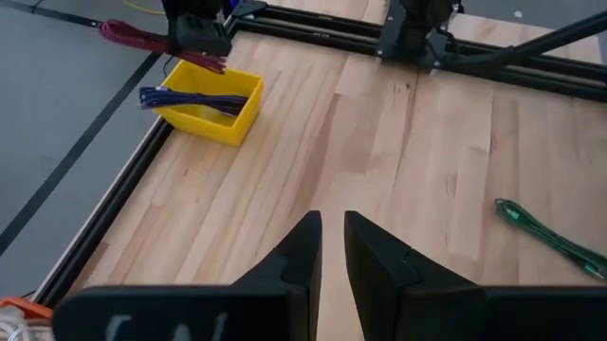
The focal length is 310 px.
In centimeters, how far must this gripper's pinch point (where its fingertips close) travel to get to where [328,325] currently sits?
32.6

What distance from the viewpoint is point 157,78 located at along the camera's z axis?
1776 millimetres

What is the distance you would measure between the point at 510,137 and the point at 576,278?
0.750 ft

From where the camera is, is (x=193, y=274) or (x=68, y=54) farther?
(x=68, y=54)

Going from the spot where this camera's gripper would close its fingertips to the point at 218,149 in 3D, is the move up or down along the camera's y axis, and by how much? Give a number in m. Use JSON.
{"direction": "up", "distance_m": 0.060}

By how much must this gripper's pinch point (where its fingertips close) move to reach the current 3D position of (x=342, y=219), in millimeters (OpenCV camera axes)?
(44, 49, 343)

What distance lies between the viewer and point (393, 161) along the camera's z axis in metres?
0.497

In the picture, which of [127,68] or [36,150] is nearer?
[36,150]

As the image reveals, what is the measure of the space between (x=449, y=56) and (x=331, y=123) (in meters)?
0.267

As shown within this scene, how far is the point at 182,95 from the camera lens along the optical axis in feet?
1.544

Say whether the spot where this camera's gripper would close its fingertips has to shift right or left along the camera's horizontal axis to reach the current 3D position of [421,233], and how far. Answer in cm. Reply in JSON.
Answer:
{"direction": "right", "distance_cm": 15.6}

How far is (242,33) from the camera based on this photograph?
656mm

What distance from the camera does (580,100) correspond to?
550mm

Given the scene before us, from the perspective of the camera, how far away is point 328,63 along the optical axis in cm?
60.7

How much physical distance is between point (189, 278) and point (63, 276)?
16.9 cm

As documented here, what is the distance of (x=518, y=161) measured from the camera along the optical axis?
49.2cm

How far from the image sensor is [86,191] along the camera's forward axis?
1420mm

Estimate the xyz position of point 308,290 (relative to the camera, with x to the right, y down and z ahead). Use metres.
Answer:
(0.001, 0.023, 0.061)

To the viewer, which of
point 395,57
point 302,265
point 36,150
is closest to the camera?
point 302,265

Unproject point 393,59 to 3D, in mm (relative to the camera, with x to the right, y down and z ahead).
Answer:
(168, -220, 590)

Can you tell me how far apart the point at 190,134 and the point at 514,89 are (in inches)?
23.49

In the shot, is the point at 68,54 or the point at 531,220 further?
the point at 68,54

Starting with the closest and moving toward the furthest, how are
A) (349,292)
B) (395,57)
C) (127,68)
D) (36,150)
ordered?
(349,292), (395,57), (36,150), (127,68)

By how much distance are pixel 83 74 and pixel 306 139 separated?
6.248ft

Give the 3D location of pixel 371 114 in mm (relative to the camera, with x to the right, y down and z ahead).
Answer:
(116, -105, 545)

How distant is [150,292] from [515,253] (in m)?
0.505

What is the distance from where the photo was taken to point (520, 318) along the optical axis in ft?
0.119
